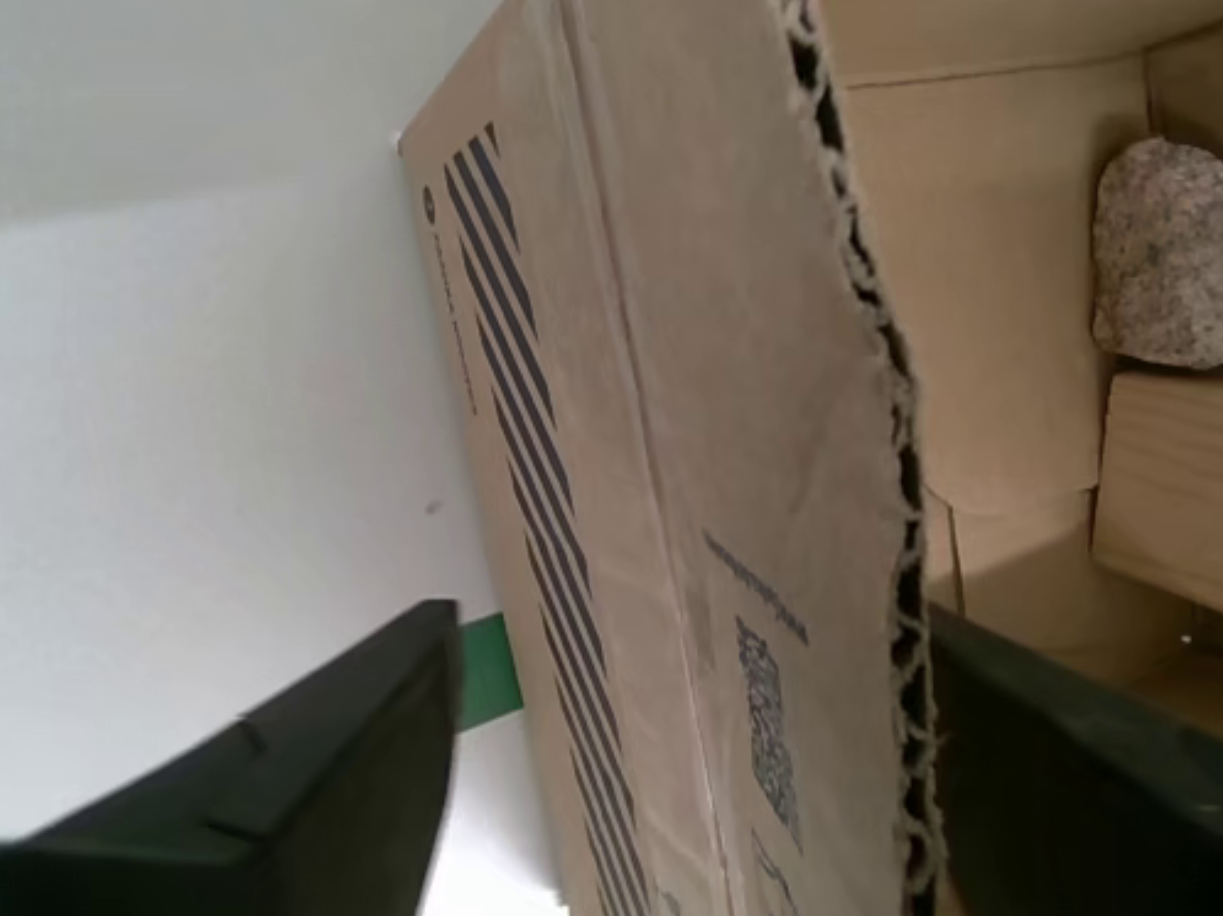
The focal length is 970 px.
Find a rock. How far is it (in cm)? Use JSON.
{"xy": [1187, 239], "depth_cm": 26.2}
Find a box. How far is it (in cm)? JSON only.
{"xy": [755, 119], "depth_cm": 5.8}
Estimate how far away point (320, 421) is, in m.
0.218
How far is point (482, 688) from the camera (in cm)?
23.8
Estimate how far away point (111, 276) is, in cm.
20.0
